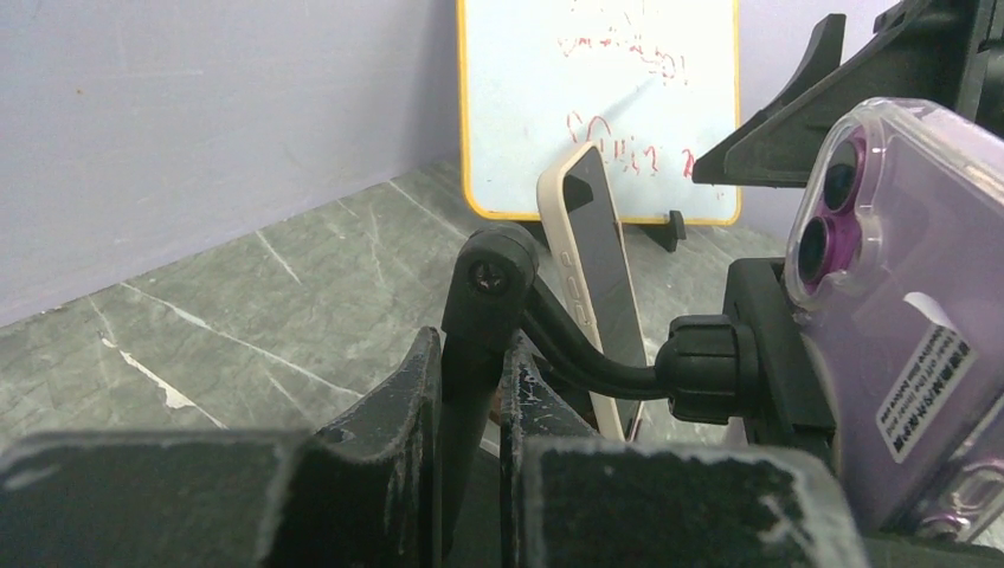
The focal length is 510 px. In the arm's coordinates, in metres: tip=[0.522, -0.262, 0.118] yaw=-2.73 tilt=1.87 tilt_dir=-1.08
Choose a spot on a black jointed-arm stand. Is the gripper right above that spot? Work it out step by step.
Black jointed-arm stand: at (568, 355)
Spot straight below the gripper: (479, 346)
Error right in the picture ≈ 0.019 m
Error up in the picture ≈ -0.019 m
Picture right, in the arm's axes = (cos(yaw), sin(yaw)) = (cos(-2.73), sin(-2.73)) = (-0.916, -0.400)
Picture up, in the arm's axes = (-sin(yaw), cos(yaw)) = (0.400, -0.916)
Move = error right · picture right + error up · picture up = 0.019 · (-0.916, -0.400) + (-0.019) · (0.400, -0.916) = (-0.025, 0.010) m
Target = tip + move = (0.522, -0.262) + (-0.025, 0.010) = (0.497, -0.252) m
Length of the move = √((-0.025)² + 0.010²) = 0.027 m
Lined up (within 0.02 m)? 0.027 ≥ 0.02, so no
